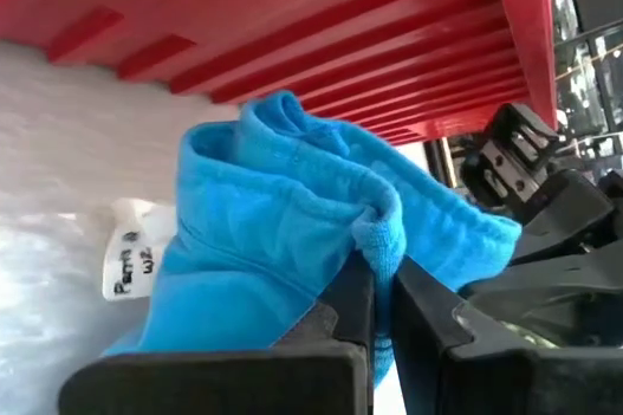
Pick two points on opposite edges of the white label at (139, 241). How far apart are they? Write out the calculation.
Actual span ≈ 5.7 cm
Opposite edges: (130, 299), (146, 200)
Span in pixels = √((146 − 130)² + (299 − 200)²) = 100 px
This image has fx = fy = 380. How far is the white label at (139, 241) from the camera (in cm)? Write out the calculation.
Depth = focal length × actual span ÷ span in pixels = 380 × 5.7 ÷ 100 = 21.7 cm
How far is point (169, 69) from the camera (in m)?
0.21
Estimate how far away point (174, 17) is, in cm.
15.8
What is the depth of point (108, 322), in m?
0.19
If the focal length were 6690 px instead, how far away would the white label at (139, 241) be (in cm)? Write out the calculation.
Depth = focal length × actual span ÷ span in pixels = 6690 × 5.7 ÷ 100 = 381.3 cm
